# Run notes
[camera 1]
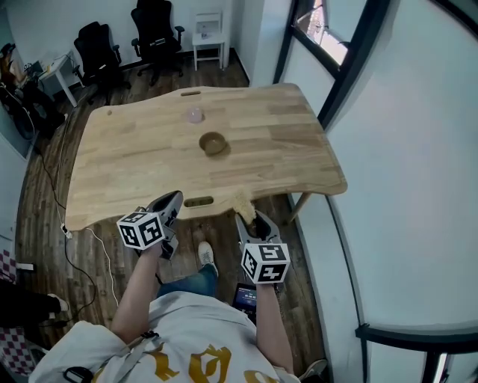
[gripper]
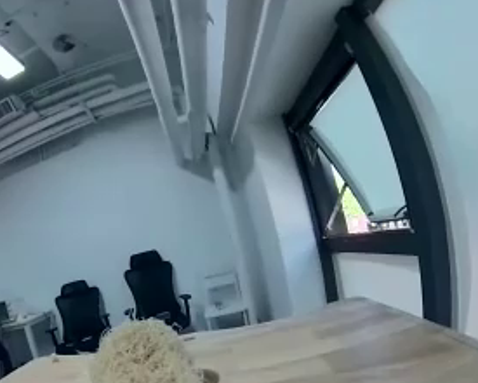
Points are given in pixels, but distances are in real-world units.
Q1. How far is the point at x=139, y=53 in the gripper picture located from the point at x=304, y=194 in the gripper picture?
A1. 1.32 m

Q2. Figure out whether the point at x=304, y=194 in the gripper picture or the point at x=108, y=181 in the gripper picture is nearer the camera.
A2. the point at x=304, y=194 in the gripper picture

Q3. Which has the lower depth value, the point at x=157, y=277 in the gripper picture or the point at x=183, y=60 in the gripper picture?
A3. the point at x=183, y=60 in the gripper picture

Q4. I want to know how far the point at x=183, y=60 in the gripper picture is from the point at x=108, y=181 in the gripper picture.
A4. 1.94 m

